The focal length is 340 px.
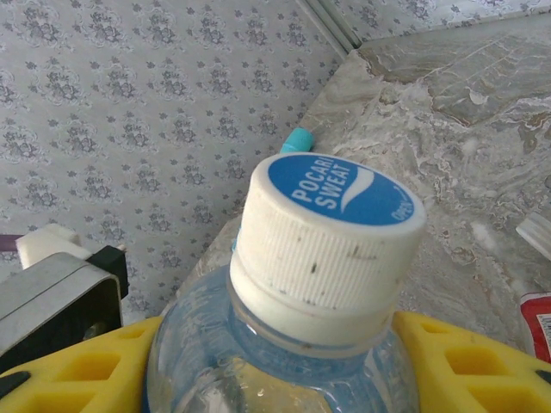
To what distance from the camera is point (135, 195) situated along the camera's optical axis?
0.628 metres

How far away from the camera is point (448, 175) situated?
36.5cm

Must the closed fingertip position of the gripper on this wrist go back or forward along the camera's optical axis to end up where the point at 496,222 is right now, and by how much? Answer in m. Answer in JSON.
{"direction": "forward", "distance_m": 0.210}

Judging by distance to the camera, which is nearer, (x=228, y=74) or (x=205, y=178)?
(x=228, y=74)

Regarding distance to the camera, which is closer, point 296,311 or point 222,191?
point 296,311

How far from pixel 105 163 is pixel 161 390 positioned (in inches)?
23.72

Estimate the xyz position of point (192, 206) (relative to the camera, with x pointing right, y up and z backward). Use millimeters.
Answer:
(-171, 2, -683)

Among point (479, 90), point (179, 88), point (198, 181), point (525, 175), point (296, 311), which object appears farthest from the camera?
point (198, 181)

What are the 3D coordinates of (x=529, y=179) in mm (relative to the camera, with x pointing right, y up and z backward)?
(229, 25, -302)

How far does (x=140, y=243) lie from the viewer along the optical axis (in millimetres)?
660

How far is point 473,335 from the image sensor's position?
0.077 meters

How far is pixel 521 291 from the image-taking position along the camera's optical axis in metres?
0.264

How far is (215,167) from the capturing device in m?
0.679

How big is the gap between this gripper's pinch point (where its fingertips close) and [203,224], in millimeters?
631

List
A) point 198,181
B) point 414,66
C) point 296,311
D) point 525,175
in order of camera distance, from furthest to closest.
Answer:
1. point 198,181
2. point 414,66
3. point 525,175
4. point 296,311

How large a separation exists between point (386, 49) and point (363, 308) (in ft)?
2.047

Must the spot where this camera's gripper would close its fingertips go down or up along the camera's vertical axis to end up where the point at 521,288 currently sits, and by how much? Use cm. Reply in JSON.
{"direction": "down", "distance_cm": 3.0}

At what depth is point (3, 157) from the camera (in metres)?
0.521

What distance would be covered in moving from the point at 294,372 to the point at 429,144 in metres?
0.404

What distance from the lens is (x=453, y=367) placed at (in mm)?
68

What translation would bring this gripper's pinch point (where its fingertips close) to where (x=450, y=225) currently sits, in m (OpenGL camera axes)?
(0.172, 0.017, -0.240)

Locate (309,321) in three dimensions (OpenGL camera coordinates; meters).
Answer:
(0.006, -0.020, -0.059)

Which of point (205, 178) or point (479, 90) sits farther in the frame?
point (205, 178)

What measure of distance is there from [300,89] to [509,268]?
54.3 centimetres

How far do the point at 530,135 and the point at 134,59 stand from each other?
0.567m

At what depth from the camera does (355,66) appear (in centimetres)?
62.7

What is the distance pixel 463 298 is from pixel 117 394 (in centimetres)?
30.3
